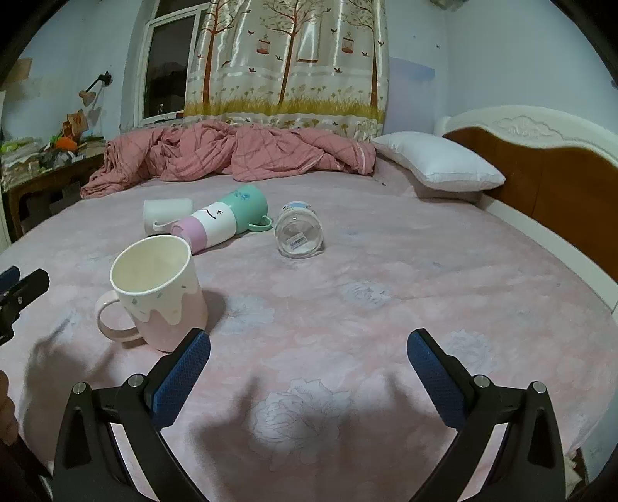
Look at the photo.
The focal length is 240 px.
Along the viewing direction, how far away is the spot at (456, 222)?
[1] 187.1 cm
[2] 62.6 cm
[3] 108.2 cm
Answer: [2]
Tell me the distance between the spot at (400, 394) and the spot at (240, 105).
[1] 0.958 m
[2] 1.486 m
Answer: [2]
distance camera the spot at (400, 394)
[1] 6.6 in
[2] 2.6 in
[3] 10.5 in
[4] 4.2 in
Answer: [1]
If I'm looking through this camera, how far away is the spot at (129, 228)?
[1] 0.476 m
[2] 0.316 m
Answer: [1]
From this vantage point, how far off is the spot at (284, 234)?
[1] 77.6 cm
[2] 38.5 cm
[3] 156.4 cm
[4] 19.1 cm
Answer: [2]
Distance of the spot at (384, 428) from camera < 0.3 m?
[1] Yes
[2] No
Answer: [1]
